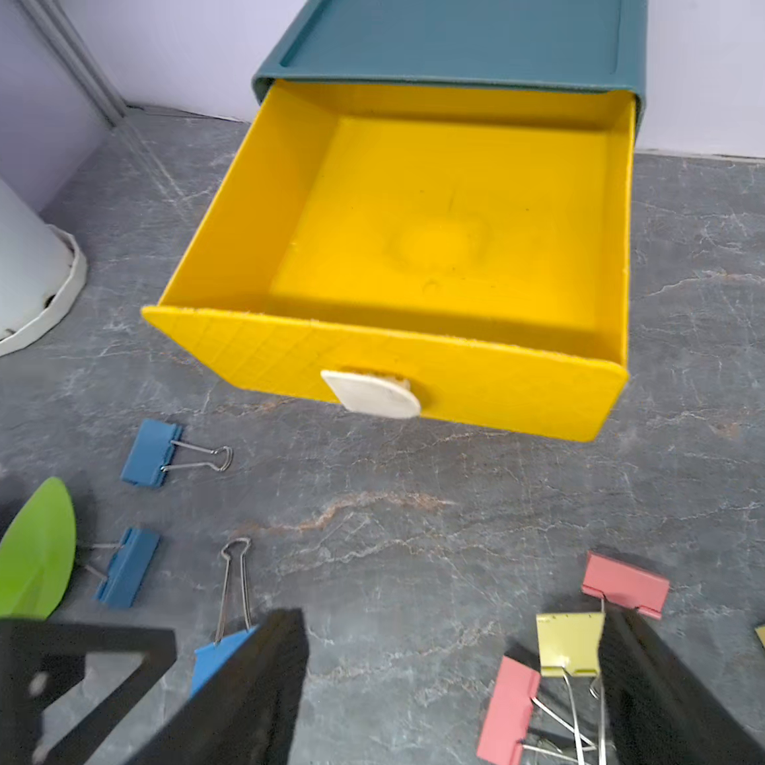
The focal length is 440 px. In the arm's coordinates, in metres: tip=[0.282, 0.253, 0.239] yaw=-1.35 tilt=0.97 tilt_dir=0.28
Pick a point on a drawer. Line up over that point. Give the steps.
Drawer: pixel (408, 243)
Spot straight below the gripper: (479, 647)
Gap right in the picture ≈ -0.031 m
Gap up in the picture ≈ 0.181 m
Picture right, in the arm's axes = (cos(yaw), sin(yaw)) = (cos(-1.35), sin(-1.35)) = (0.219, -0.976)
Picture up, in the arm's axes = (-sin(yaw), cos(yaw)) = (0.976, 0.219)
Move = gap right · picture right + gap up · picture up = -0.031 · (0.219, -0.976) + 0.181 · (0.976, 0.219) = (0.170, 0.070) m
Goal = tip + move = (0.282, 0.253) + (0.170, 0.070) = (0.452, 0.323) m
Length of the move = √(0.170² + 0.070²) = 0.184 m
Lined up to begin with (within 0.02 m)? 0.184 ≥ 0.02, so no
